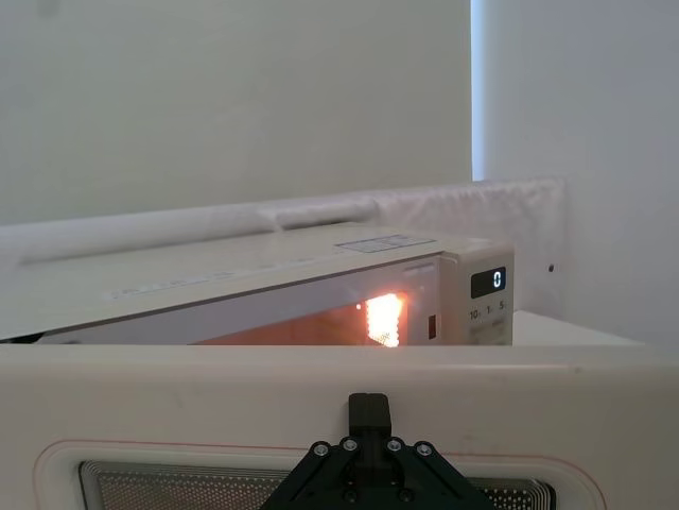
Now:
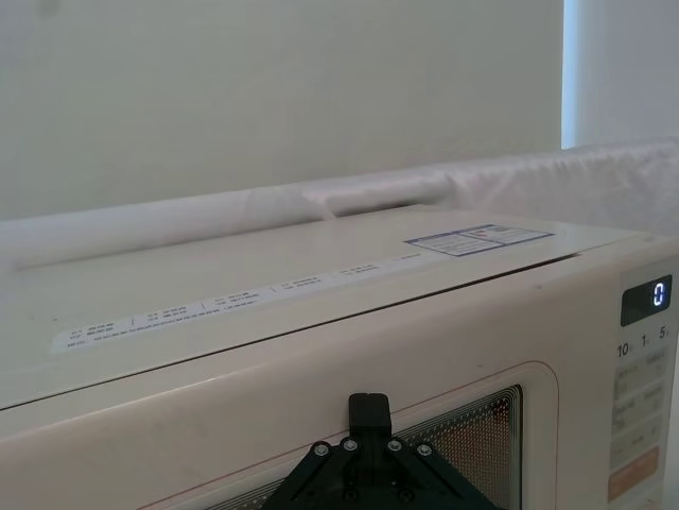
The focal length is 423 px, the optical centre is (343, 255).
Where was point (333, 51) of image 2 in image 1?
[283, 97]
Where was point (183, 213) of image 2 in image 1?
[160, 223]
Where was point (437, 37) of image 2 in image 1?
[368, 89]
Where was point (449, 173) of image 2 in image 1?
[374, 198]
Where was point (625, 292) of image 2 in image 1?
[473, 276]
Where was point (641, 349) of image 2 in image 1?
[487, 315]
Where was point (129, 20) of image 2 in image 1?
[116, 66]
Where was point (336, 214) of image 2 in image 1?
[284, 227]
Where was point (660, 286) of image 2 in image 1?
[498, 274]
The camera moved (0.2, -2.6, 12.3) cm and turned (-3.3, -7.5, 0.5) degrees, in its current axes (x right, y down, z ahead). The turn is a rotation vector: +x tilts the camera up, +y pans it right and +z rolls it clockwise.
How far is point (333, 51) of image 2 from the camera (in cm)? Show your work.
Match in image 1: (283, 97)
Lens distortion: small
Without the rotation = (283, 97) rotated by (3.3, 7.5, -0.5) degrees = (337, 71)
Shift in y = 71 - 51 = 20 px
Pixels from centre = 71 - 255 = -184 px
Depth = (focal length * move down - pixels from centre * move ahead) / shift = (423 * (-2.6) - (-184) * 12.3) / 20 = (-1099.8 - (-2263.2)) / 20 = 1163.4 / 20 = 58.2 cm
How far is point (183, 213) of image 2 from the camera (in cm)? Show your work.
Match in image 1: (160, 223)
Lens distortion: small
Without the rotation = (160, 223) rotated by (3.3, 7.5, -0.5) degrees = (221, 202)
Shift in x = 221 - 183 = 38 px
Pixels from centre = 221 - 343 = -122 px
Depth = (focal length * move right - pixels from centre * move ahead) / shift = (423 * 0.2 - (-122) * 12.3) / 38 = (84.6 - (-1500.6)) / 38 = 1585.2 / 38 = 41.7 cm
